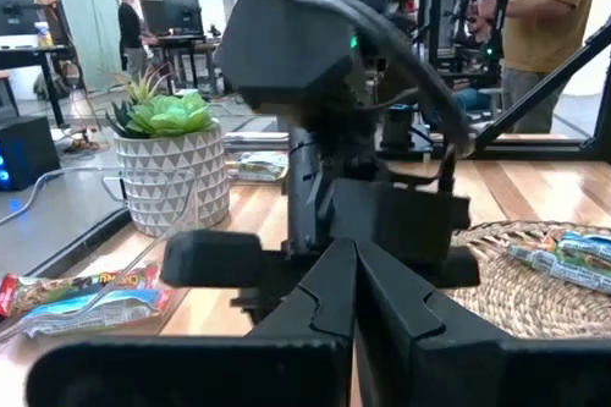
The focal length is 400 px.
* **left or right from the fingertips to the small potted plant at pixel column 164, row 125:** left
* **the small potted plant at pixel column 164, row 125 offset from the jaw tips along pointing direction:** 35 cm
